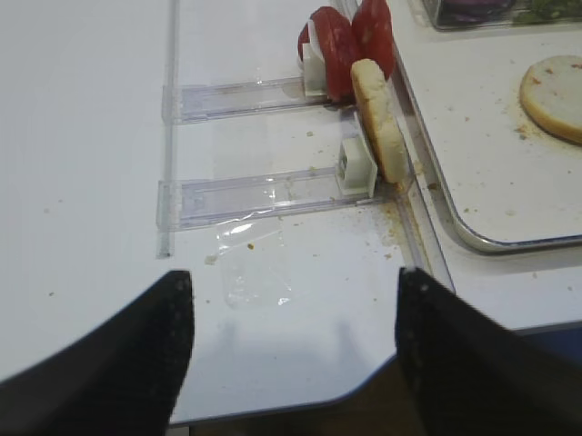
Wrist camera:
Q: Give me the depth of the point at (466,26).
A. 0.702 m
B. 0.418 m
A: B
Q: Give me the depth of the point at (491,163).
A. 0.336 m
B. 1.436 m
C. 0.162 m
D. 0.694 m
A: A
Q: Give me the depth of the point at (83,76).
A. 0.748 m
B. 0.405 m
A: B
